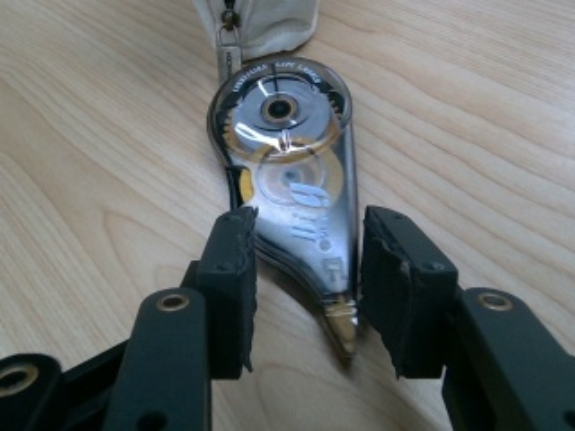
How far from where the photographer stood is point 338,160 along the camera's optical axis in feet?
0.34

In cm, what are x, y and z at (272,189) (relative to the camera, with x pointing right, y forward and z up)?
(-0.4, 10.1, 0.7)

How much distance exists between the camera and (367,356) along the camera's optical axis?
9.9 cm

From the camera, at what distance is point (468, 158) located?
0.425 feet

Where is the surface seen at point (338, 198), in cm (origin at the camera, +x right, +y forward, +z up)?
(1.3, 9.8, 0.4)

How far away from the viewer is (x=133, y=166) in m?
0.14

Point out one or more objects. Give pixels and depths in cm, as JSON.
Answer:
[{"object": "correction tape dispenser", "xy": [293, 171], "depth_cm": 10.2}]

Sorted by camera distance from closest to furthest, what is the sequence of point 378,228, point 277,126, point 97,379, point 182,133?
point 97,379 < point 378,228 < point 277,126 < point 182,133

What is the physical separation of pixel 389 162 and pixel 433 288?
70mm

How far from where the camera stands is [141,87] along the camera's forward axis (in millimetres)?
165

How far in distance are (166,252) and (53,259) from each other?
0.04 metres

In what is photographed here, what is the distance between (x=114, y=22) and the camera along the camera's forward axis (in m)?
0.19

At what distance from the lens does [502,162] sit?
12.7 centimetres

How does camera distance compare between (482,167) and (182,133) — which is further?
(182,133)

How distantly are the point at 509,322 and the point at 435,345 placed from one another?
0.01m

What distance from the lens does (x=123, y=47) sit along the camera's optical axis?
180 mm

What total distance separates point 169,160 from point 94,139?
3.6 cm

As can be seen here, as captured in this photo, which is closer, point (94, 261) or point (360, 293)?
point (360, 293)
